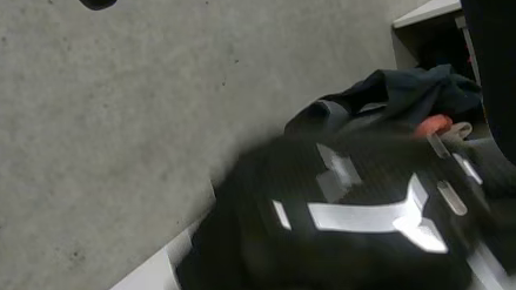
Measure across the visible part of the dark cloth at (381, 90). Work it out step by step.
Physical size ≈ 6.4 cm
Endpoints: (379, 70), (384, 121)
Size in the image = √((384 - 379)² + (121 - 70)²) = 51 px
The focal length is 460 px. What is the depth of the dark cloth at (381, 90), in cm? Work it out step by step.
Depth = focal length · physical size / size in the image = 460 · 6.4 / 51 = 57.7 cm
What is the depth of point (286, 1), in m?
1.226
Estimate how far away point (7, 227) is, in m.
0.613
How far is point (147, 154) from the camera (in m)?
0.808
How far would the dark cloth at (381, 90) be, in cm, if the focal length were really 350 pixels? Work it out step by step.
Depth = focal length · physical size / size in the image = 350 · 6.4 / 51 = 43.9 cm
